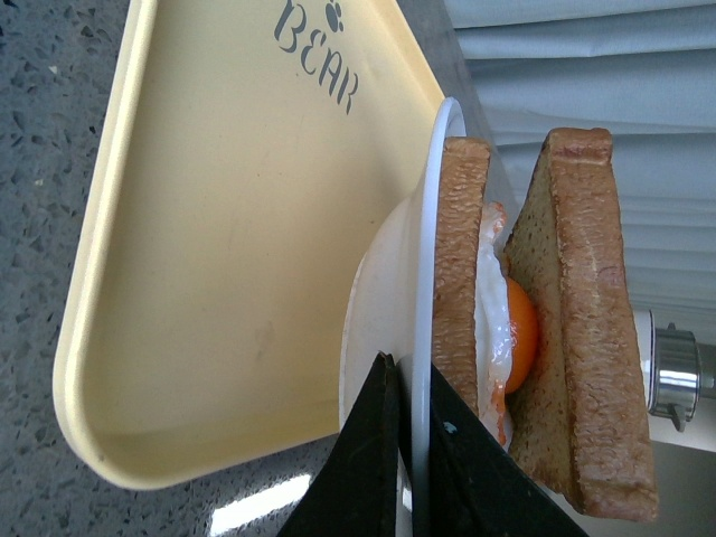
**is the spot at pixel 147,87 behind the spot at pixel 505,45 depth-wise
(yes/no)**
no

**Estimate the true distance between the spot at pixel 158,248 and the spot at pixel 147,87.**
1.7 inches

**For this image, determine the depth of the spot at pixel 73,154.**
4.2 inches

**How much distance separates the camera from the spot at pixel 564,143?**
5.3 inches

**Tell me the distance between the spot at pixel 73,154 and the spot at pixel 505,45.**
15.3 inches

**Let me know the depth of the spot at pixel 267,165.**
6.6 inches

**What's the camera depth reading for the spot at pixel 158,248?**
4.9 inches

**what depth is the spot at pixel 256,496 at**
6.5 inches

